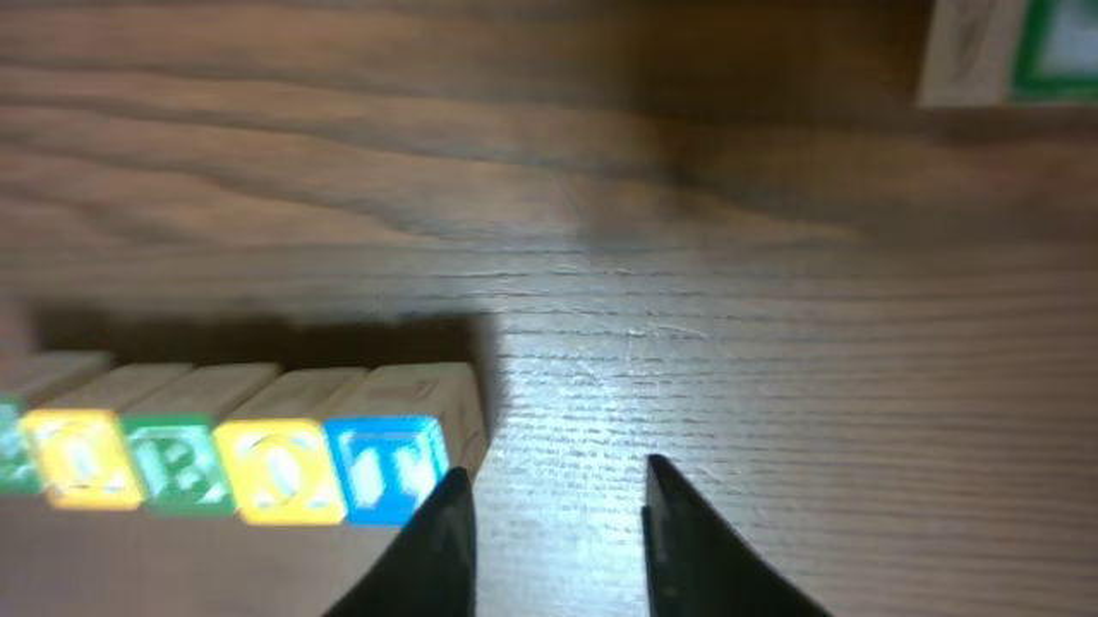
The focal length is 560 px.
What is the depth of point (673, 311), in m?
0.140
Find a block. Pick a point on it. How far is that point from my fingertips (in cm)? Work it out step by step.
Where the fingertips would meet: at (542, 510), depth ≈ 9.5 cm
Block: at (271, 444), depth ≈ 13.7 cm
Forward = object depth - fingertip depth = 13.7 - 9.5 = 4.2 cm
Right of the fingertips ≈ -6.7 cm
Down from the fingertips ≈ 0.0 cm
Total distance = √(forward² + right² + down²) = √(4.2² + (-6.7)² + 0.0²) = 7.9 cm
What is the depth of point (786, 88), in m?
0.120
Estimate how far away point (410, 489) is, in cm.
13.4
